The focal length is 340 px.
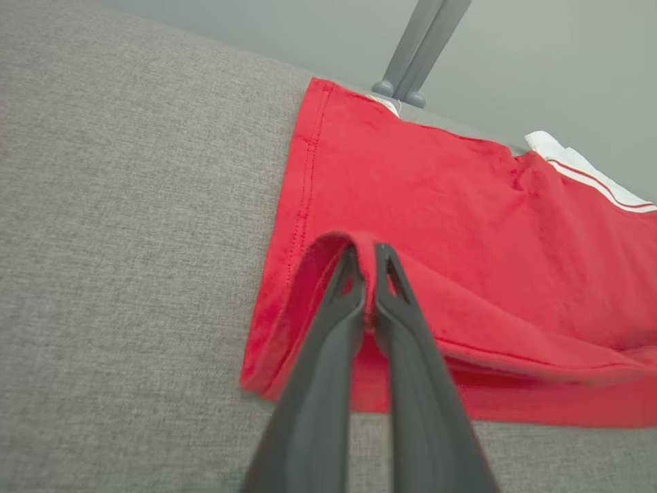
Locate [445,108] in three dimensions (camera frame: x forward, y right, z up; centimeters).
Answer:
(62.6, 22.7, 27.0)

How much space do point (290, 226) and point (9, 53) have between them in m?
0.196

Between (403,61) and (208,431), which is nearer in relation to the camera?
(208,431)

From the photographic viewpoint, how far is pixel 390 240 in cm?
19.9

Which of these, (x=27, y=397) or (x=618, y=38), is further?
(x=618, y=38)

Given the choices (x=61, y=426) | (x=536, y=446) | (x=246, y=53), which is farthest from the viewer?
(x=246, y=53)

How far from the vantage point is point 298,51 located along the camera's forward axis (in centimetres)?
55.0

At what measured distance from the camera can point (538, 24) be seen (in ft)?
1.606

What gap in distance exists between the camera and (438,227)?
224 mm

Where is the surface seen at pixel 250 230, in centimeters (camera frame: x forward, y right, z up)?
(17.6, -4.0, 0.9)

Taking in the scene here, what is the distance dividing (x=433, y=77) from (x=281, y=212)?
53.1cm

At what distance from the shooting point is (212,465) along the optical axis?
123 millimetres

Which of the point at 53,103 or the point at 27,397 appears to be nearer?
the point at 27,397

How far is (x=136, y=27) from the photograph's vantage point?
251mm

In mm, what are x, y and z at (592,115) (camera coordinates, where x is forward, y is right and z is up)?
(616, 536, 267)

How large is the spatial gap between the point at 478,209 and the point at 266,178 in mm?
159

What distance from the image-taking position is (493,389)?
0.167 metres

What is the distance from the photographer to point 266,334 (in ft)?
0.474

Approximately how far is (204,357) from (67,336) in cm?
4.9

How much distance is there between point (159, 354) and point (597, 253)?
324mm

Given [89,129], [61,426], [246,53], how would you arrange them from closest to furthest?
[61,426] → [89,129] → [246,53]

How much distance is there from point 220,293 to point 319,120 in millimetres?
143

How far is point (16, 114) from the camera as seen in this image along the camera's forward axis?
0.574 feet
